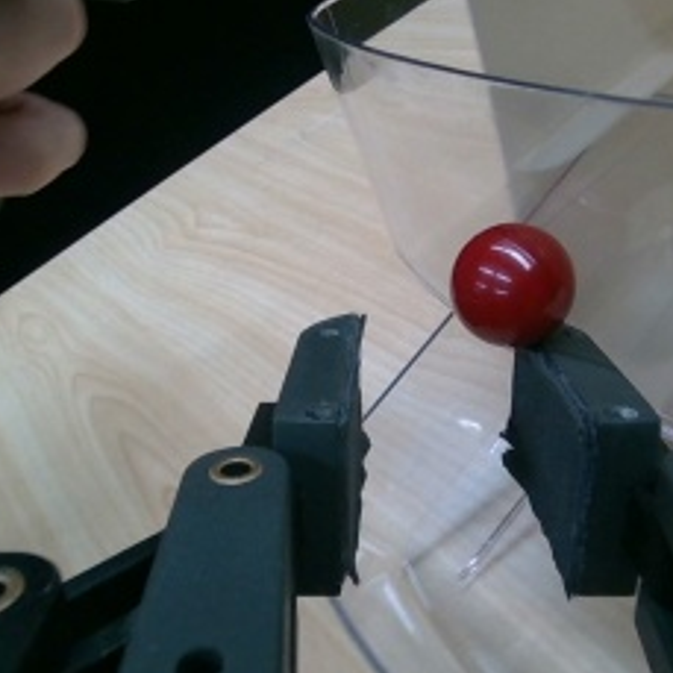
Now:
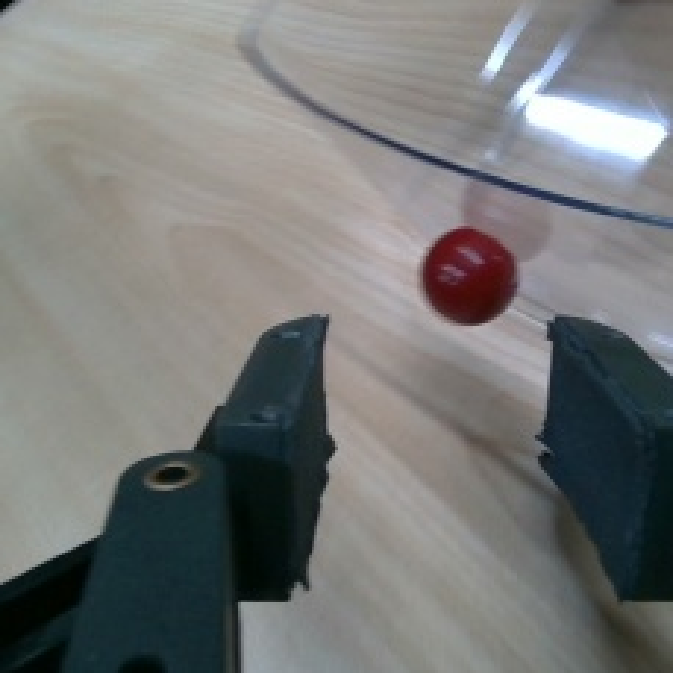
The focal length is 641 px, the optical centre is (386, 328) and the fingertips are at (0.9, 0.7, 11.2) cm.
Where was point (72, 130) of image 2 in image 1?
[135, 419]
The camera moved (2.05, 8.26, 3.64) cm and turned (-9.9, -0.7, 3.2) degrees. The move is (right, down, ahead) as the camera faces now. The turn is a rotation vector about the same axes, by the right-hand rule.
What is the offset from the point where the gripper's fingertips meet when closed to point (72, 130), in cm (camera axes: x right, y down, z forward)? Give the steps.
Same point in image 1: (135, 419)
Lens distortion: small
With the camera's turn undone = (135, 419) rotated by (9.9, 0.7, -3.2) degrees = (149, 321)
Shift in y = 321 - 130 = 191 px
Pixels from centre = 321 - 328 = -7 px
Depth = (focal length × move down - pixels from centre × move ahead) / shift = (641 × 8.26 - (-7) × 3.64) / 191 = (5294.66 - (-25.48)) / 191 = 5320.14 / 191 = 27.9 cm
Right of the camera ≈ -13.8 cm
Down from the camera ≈ -8.7 cm
From the fingertips = (right, down, depth) - fingertips = (-13.8, -8.7, 27.9) - (0.9, 0.7, 11.2) = (-14.7, -9.4, 16.7) cm
Is that point where the fingertips would close? no
